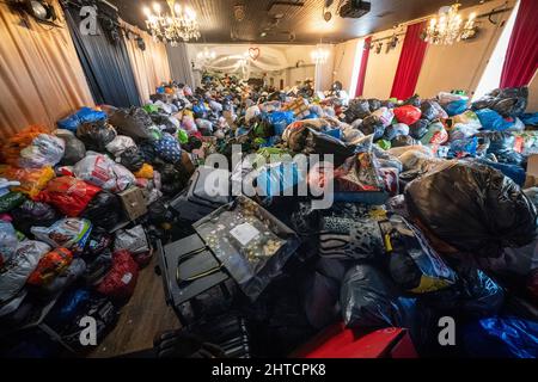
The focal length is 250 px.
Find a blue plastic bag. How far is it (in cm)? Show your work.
Location: (508, 171)
Edges: (480, 159), (525, 178)
Size in the image = sqrt((525 - 480)**2 + (178 - 159)**2) = 49 px
True size ~ 33.7 cm
Distance = focal length * true size / size in the image = 250 * 33.7 / 49 = 171.9 cm
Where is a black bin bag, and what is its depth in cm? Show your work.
Location: (469, 296)
Edges: (423, 302), (503, 291)
Size in the image = sqrt((503 - 423)**2 + (302 - 291)**2) = 81 px
True size ~ 36.5 cm
Distance = focal length * true size / size in the image = 250 * 36.5 / 81 = 112.7 cm
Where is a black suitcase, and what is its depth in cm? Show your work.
Location: (200, 197)
Edges: (177, 215), (228, 172)
Size in the image = sqrt((228 - 177)**2 + (215 - 172)**2) = 67 px
True size ~ 50.9 cm
Distance = focal length * true size / size in the image = 250 * 50.9 / 67 = 189.9 cm
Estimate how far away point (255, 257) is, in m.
1.15
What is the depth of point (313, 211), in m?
1.29
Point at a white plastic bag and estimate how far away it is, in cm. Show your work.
Location: (104, 173)
Edges: (77, 164), (134, 183)
Size in the image = sqrt((134 - 77)**2 + (183 - 164)**2) = 60 px
True size ~ 47.6 cm
Distance = focal length * true size / size in the image = 250 * 47.6 / 60 = 198.3 cm
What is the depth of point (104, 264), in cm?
178.3
